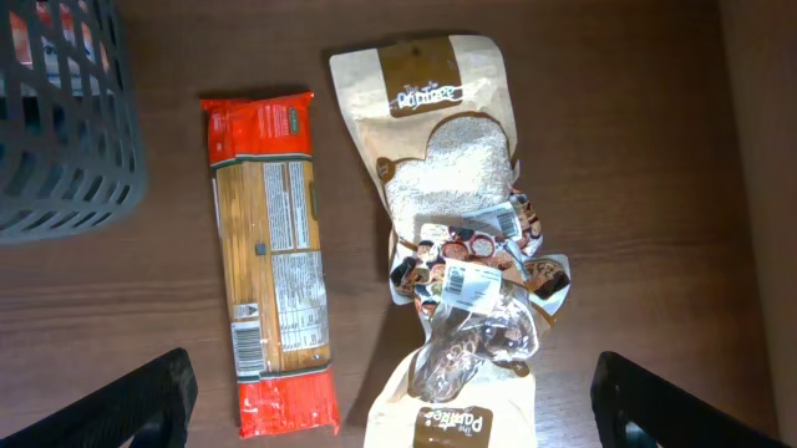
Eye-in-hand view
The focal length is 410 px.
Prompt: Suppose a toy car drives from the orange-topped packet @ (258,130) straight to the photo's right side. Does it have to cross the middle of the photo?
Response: yes

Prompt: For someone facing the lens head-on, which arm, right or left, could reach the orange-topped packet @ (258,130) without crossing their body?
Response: right

